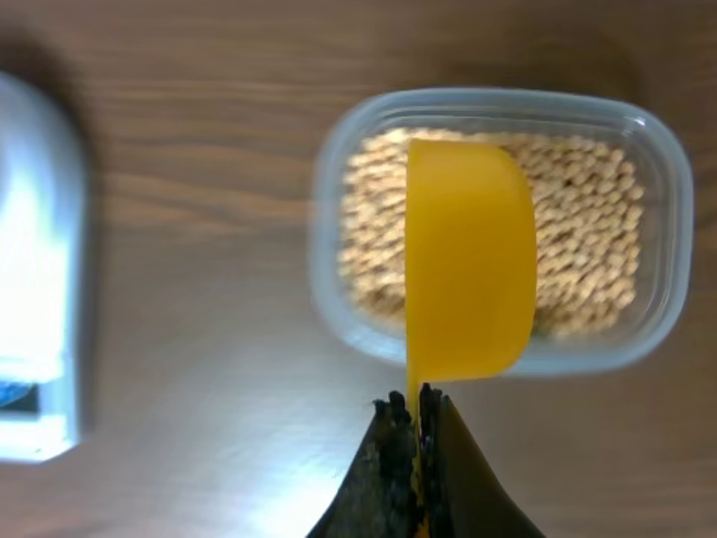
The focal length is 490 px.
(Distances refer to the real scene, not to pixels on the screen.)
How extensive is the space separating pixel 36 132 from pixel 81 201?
0.04 metres

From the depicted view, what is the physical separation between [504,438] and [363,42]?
0.805 ft

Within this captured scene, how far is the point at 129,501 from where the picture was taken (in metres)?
0.31

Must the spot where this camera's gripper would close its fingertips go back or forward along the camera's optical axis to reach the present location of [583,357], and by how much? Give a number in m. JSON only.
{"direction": "forward", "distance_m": 0.106}

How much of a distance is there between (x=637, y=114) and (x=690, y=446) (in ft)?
0.64

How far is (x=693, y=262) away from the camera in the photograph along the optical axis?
0.848ft

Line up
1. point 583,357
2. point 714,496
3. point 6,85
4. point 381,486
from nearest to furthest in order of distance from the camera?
point 381,486 < point 583,357 < point 714,496 < point 6,85

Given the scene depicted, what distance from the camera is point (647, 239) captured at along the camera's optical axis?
20.9cm

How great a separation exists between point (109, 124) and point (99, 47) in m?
0.05

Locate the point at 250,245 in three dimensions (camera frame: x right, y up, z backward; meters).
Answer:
(-0.063, 0.014, -0.294)

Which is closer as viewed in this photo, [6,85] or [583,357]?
[583,357]

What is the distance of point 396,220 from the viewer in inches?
8.93

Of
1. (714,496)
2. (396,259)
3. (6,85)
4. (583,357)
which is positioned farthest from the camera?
(6,85)

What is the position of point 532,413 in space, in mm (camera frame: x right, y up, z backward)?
(101, -83, -272)

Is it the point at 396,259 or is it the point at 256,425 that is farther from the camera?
the point at 256,425

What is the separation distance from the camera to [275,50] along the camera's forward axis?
0.29m

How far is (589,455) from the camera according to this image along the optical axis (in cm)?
26.8

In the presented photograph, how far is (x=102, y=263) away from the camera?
12.06 inches

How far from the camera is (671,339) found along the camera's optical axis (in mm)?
261

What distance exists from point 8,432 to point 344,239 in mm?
236

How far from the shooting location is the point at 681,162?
19.1 cm

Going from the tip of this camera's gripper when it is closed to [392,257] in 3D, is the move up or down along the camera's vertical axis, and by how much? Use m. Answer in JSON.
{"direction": "up", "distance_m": 0.040}

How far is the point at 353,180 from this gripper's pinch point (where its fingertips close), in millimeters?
151

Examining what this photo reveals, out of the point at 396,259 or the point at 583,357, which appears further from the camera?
the point at 396,259

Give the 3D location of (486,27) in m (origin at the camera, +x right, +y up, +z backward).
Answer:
(0.074, 0.140, -0.274)

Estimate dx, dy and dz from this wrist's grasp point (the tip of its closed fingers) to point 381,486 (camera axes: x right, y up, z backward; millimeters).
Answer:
(-5, 6, 32)

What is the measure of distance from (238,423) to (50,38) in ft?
0.85
